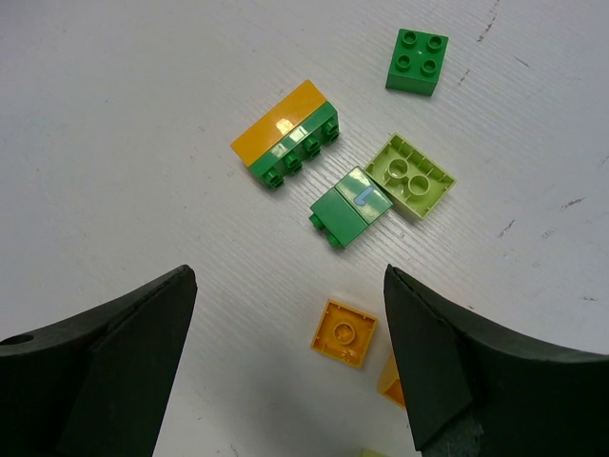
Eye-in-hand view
Answer with one object name: which is farther from the gripper's fingertips, the green square lego seen at [418, 61] or the upturned yellow-green lego seen at [411, 177]?
Answer: The green square lego
If the gripper stays where it is, which is closer to its fingertips, the orange-and-green block seen at [285, 133] or the sticker?
Answer: The sticker
In the wrist camera's frame, what's the left/right, up/down and forward/back translation from the upturned yellow-green lego seen at [411, 177] to the upside-down orange lego seen at [344, 333]?
Answer: 4.0 centimetres to the left, 9.6 centimetres down, 0.3 centimetres forward
